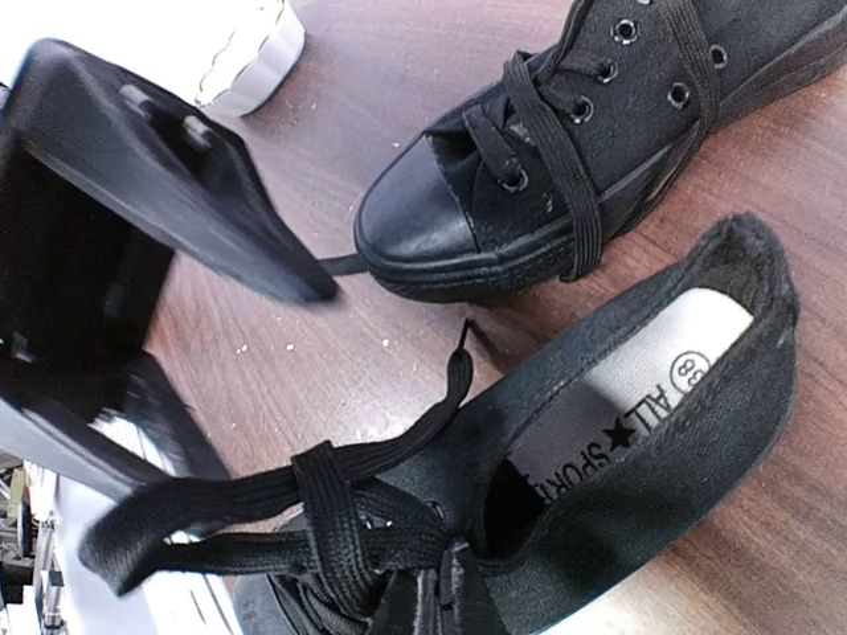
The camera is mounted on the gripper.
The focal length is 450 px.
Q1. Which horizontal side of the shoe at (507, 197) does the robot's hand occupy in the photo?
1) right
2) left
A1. 2

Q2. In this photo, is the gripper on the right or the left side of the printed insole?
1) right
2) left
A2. 2

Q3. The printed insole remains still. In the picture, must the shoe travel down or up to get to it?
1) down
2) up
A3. 1

